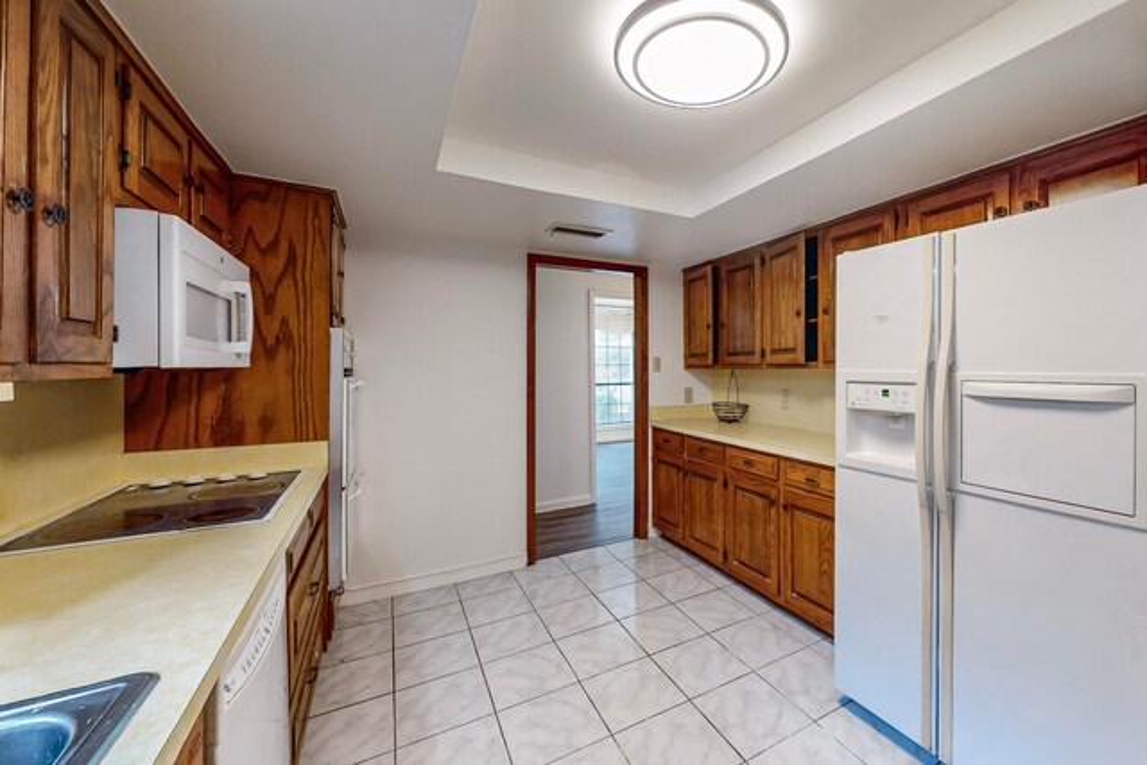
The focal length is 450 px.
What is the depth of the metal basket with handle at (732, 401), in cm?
330.9
